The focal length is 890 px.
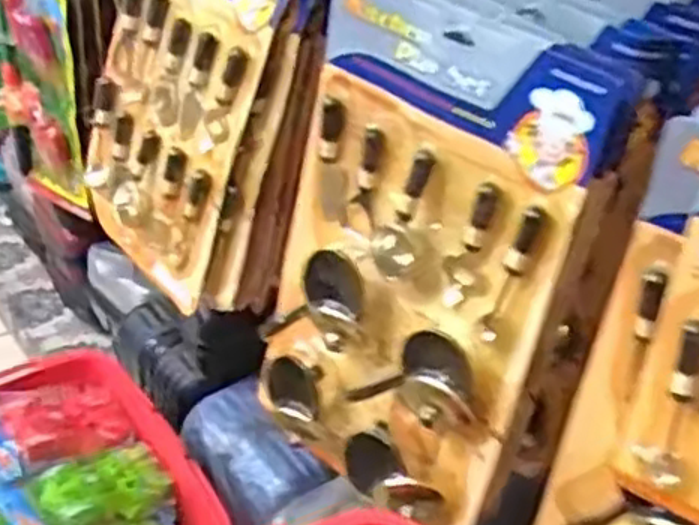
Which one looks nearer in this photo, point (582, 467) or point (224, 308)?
point (582, 467)

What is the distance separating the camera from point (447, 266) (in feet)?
2.489

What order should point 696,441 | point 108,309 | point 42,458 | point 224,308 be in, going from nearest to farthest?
1. point 696,441
2. point 224,308
3. point 42,458
4. point 108,309

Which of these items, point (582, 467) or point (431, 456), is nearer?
point (582, 467)

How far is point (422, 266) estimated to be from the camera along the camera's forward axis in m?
0.791

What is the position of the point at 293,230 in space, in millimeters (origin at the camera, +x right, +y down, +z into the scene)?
(-58, -33, 919)

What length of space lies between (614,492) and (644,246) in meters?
0.208

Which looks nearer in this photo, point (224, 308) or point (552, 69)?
point (552, 69)

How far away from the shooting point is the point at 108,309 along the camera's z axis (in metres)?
1.712

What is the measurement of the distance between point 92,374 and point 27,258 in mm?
900

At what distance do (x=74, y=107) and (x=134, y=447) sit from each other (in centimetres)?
57.3

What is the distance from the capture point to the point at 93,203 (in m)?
1.101

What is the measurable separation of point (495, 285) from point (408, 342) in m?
0.110

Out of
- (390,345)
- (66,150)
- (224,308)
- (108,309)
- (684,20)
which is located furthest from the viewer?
(108,309)

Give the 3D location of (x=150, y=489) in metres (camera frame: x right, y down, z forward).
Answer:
(-0.260, 0.297, 1.176)

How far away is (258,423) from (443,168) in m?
0.596

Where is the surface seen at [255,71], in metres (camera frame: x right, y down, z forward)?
(-0.092, -0.188, 0.875)

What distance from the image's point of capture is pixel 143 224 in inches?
40.88

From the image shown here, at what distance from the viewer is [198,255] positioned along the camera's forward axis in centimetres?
97.6

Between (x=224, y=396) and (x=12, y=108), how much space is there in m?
0.563

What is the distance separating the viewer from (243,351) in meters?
1.280

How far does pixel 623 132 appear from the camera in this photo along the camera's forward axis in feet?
2.213

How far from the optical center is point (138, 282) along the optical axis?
158.6cm
